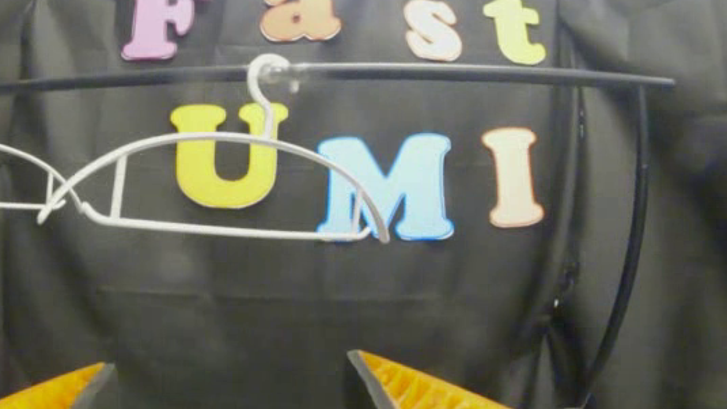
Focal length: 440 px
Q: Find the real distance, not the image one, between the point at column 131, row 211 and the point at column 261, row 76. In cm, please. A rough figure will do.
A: approx 84 centimetres
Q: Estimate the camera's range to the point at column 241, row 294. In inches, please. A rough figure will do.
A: Close to 42 inches.
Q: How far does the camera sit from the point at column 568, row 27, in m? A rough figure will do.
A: 1.06 metres, roughly.
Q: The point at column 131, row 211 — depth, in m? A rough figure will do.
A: It's roughly 1.05 metres from the lens.
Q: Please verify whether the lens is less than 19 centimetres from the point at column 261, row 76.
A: No
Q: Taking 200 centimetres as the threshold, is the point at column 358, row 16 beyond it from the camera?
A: No
